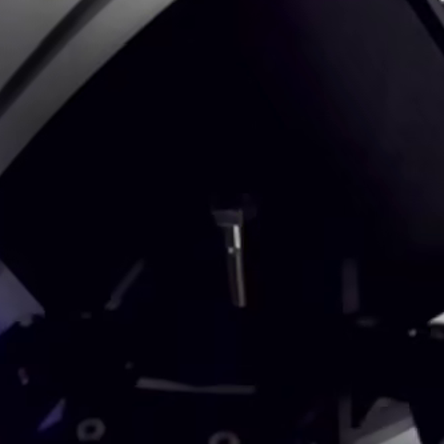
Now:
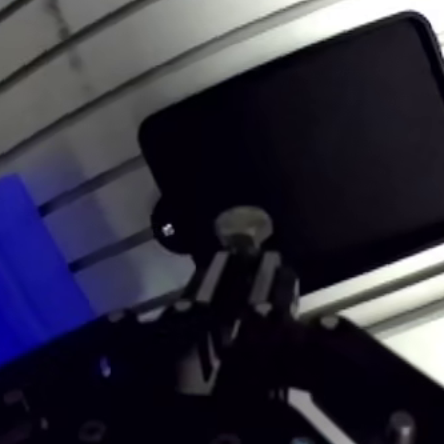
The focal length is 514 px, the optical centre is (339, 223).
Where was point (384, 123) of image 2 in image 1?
[339, 111]
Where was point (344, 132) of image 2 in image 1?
[276, 144]
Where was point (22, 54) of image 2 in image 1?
out of view
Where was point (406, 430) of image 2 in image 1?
on the gripper
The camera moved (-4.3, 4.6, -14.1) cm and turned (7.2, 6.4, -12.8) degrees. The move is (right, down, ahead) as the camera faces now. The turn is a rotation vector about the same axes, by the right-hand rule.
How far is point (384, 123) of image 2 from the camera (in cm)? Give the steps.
Same point in image 1: (339, 111)
Lens distortion: small
Without the rotation = (339, 111) rotated by (-7.2, -6.4, 12.8) degrees = (300, 173)
Shift in x = 300 - 384 = -84 px
Pixels from centre = 300 - 339 = -39 px
Depth = (focal length * move right - pixels from centre * move ahead) / shift = (514 * (-4.3) - (-39) * (-14.1)) / (-84) = (-2210.2 - 549.9) / (-84) = -2760.1 / (-84) = 32.9 cm
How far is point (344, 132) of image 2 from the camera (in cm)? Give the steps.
Same point in image 1: (276, 144)
Lens distortion: small
Without the rotation = (276, 144) rotated by (-7.2, -6.4, 12.8) degrees = (230, 189)
Shift in x = 230 - 344 = -114 px
Pixels from centre = 230 - 339 = -109 px
Depth = (focal length * move right - pixels from centre * move ahead) / shift = (514 * (-4.3) - (-109) * (-14.1)) / (-114) = (-2210.2 - 1536.9) / (-114) = -3747.1 / (-114) = 32.9 cm
